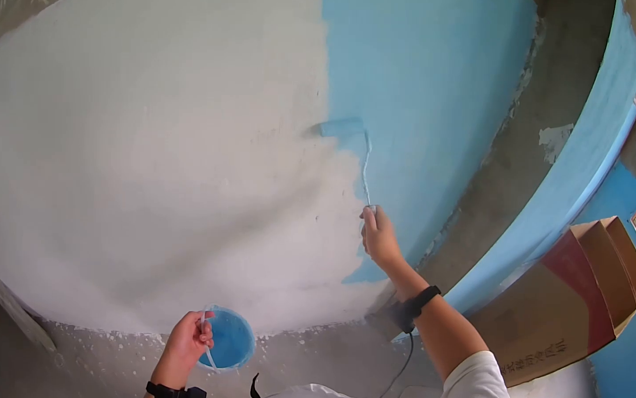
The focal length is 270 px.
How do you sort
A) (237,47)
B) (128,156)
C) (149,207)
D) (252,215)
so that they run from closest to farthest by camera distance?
1. (237,47)
2. (128,156)
3. (149,207)
4. (252,215)

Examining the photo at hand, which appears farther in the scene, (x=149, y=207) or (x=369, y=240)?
(x=149, y=207)

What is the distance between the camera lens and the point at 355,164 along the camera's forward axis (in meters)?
0.64

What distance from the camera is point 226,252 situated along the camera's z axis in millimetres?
810

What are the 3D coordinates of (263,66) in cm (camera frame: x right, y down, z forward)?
(-9.5, -23.0, 43.1)

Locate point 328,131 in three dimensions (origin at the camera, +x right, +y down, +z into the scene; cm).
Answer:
(2.2, -14.2, 56.7)

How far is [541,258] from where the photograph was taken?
1.06m

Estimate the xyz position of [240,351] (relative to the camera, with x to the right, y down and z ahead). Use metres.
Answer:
(-0.208, 0.417, 0.637)

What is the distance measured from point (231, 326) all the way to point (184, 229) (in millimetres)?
288

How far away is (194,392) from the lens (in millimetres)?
353

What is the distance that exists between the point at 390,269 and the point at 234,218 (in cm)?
42.1

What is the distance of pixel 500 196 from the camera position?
26.11 inches

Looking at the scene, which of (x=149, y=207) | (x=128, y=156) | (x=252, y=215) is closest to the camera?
(x=128, y=156)

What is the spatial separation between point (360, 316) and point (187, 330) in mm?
1320

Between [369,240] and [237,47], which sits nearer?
[237,47]

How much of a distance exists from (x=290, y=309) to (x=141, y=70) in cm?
117.1

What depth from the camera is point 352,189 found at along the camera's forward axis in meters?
0.70

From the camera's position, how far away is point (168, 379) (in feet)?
1.11

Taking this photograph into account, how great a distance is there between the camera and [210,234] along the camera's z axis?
28.38 inches

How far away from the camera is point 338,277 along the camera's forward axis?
1.06 m

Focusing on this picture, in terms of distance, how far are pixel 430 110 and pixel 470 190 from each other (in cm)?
37.2

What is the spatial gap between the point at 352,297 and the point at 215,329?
0.79 metres

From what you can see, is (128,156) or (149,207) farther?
(149,207)
